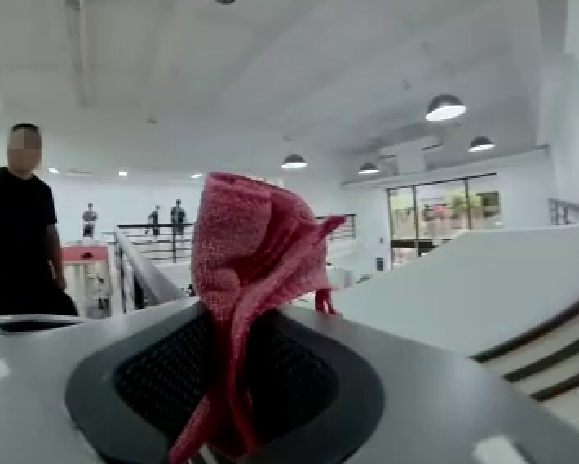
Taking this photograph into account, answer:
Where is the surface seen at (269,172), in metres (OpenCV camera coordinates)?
(-0.452, -1.435, 5.818)

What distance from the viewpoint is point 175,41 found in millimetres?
2263

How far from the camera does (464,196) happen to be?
18.684 ft

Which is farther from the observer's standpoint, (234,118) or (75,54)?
(234,118)

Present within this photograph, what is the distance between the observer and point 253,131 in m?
5.120

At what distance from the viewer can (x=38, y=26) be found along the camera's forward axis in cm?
115.7

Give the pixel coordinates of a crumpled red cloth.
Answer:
(253, 239)

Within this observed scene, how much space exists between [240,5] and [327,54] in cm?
149.2

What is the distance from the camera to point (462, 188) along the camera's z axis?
571.1 cm

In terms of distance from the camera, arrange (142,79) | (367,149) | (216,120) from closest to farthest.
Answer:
(142,79) → (216,120) → (367,149)

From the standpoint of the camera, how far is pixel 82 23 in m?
1.351

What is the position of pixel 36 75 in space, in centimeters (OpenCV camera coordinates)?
(-351.3, -206.2, 183.3)

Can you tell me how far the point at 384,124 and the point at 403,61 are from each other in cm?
221.2

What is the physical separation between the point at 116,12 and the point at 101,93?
1.955 meters

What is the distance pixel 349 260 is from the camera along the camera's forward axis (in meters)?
7.990

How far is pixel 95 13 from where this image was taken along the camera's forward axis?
1402 millimetres

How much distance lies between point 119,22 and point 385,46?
3.471m

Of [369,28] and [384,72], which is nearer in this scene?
[369,28]
